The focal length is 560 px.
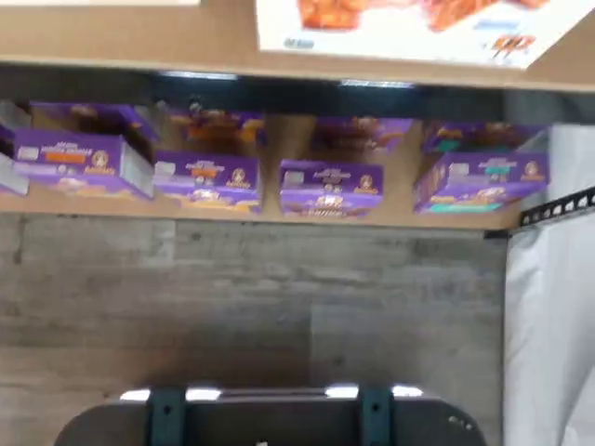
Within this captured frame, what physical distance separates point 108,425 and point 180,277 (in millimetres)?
375

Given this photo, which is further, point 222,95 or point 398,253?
point 398,253

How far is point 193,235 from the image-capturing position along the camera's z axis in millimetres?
1004

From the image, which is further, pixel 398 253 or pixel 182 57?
pixel 398 253

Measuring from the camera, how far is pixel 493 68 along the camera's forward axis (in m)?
0.297

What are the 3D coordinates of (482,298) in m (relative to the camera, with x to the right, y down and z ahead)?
(0.319, 0.118, 1.010)

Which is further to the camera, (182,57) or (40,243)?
(40,243)

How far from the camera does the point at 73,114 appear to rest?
0.809m

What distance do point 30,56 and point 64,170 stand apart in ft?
1.556

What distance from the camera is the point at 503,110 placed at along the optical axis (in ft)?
1.109

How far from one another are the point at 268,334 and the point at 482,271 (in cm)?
40.2

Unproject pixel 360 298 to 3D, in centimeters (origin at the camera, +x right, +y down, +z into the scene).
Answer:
(9.8, 11.8, 100.3)

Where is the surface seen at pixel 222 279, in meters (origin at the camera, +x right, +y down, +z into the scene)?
(-0.148, 0.082, 0.998)

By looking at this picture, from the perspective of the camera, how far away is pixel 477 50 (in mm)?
277

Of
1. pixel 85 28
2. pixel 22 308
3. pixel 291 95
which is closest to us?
pixel 85 28

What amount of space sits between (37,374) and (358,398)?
0.620 meters

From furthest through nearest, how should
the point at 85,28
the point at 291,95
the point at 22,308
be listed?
the point at 22,308 → the point at 291,95 → the point at 85,28

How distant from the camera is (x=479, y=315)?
39.62 inches

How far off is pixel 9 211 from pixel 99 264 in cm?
18.4

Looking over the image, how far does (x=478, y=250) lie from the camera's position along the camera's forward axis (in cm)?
101.9

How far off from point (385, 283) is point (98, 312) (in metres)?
0.510

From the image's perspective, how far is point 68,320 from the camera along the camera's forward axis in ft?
3.229

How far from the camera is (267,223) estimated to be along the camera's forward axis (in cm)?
100.9
